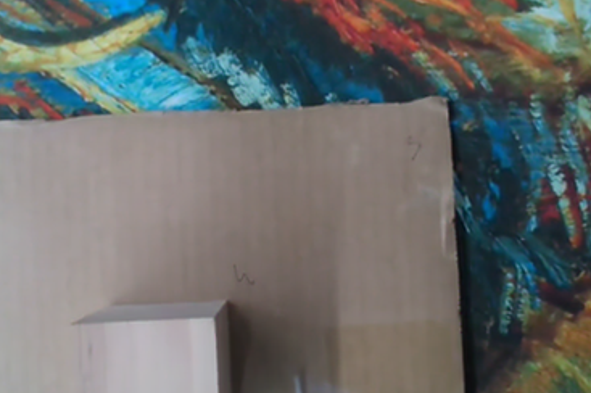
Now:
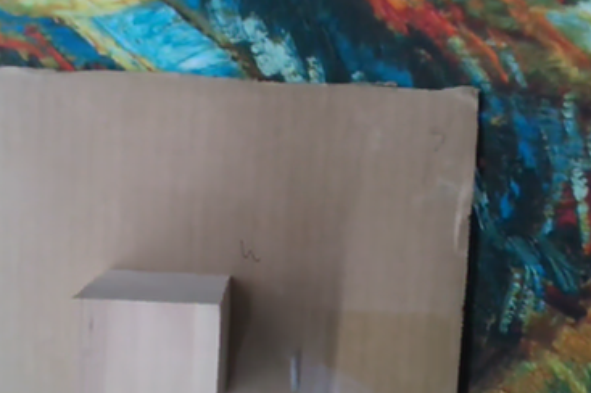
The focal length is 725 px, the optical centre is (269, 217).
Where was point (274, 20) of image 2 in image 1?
[247, 53]
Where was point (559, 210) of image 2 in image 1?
[541, 206]
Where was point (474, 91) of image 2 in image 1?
[442, 100]
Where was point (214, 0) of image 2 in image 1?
[189, 41]
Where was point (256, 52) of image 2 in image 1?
[233, 84]
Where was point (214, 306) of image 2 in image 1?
[209, 320]
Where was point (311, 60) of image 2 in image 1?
[285, 86]
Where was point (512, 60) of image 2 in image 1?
[476, 67]
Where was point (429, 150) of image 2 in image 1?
[406, 160]
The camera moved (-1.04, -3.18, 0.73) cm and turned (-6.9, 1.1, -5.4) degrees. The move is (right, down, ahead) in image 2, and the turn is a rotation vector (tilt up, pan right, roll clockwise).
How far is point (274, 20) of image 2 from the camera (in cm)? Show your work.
Same point in image 1: (247, 53)
Lens distortion: small
Corrected for the turn = (247, 53) rotated by (6.9, -1.1, 5.4) degrees = (252, -44)
Disparity in y = -44 - 20 = -64 px
Pixels from centre = -44 - 217 = -261 px
Depth = (focal length * move down - pixels from centre * move ahead) / disparity = (725 * (-3.18) - (-261) * 0.73) / (-64) = (-2305.5 - (-190.53)) / (-64) = -2114.97 / (-64) = 33.0 cm
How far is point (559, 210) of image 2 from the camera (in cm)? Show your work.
Same point in image 1: (541, 206)
Lens distortion: small
Corrected for the turn = (541, 206) rotated by (6.9, -1.1, 5.4) degrees = (531, 144)
Disparity in y = 144 - 210 = -66 px
Pixels from centre = 144 - 217 = -73 px
Depth = (focal length * move down - pixels from centre * move ahead) / disparity = (725 * (-3.18) - (-73) * 0.73) / (-66) = (-2305.5 - (-53.29)) / (-66) = -2252.21 / (-66) = 34.1 cm
